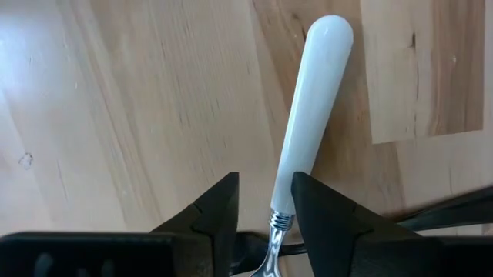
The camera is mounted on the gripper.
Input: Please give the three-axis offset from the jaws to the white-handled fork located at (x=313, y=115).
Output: right by 0.01m, then up by 0.03m, then back by 0.00m
